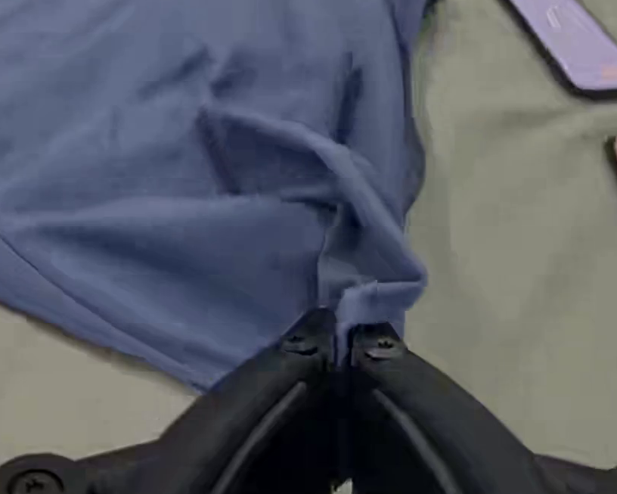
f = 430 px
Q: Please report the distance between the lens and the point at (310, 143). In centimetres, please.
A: approximately 15.9 centimeters
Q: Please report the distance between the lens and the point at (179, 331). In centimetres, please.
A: approximately 14.4 centimeters
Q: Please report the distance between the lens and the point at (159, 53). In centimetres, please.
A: approximately 21.8 centimeters
